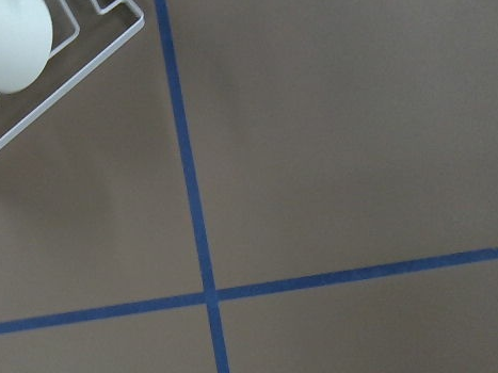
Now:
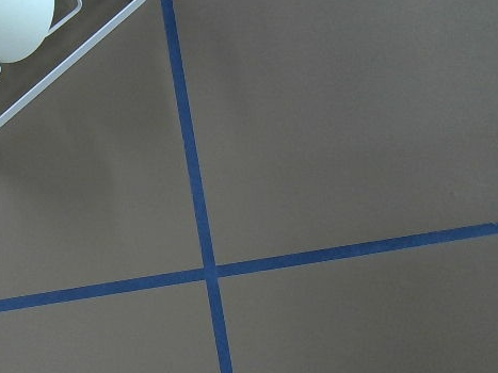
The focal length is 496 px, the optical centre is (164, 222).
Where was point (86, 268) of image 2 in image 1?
[86, 292]
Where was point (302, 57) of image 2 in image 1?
[301, 80]
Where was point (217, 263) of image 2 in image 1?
[217, 287]
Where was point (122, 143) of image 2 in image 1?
[121, 167]
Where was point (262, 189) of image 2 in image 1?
[262, 213]
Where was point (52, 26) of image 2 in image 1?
[51, 52]
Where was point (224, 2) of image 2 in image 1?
[223, 25]
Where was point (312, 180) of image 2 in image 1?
[312, 204]
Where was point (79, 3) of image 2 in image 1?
[77, 29]
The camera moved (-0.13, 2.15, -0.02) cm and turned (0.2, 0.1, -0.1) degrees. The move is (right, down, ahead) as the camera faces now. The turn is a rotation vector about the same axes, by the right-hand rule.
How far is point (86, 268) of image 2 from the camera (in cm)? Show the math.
Match in image 1: (86, 292)
Lens distortion: small
Corrected for the turn = (86, 292) rotated by (-0.2, -0.1, 0.1) degrees = (85, 294)
Shift in y = 294 - 268 = 26 px
Pixels from centre = 294 - 222 = 72 px
Depth = (focal length * move down - pixels from centre * move ahead) / shift = (496 * 2.15 - 72 * (-0.02)) / 26 = (1066.4 - (-1.44)) / 26 = 1067.84 / 26 = 41.1 cm
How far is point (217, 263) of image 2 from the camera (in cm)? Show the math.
Match in image 1: (217, 287)
Lens distortion: small
Corrected for the turn = (217, 287) rotated by (-0.2, -0.1, 0.1) degrees = (216, 289)
Shift in y = 289 - 263 = 26 px
Pixels from centre = 289 - 222 = 67 px
Depth = (focal length * move down - pixels from centre * move ahead) / shift = (496 * 2.15 - 67 * (-0.02)) / 26 = (1066.4 - (-1.34)) / 26 = 1067.74 / 26 = 41.1 cm
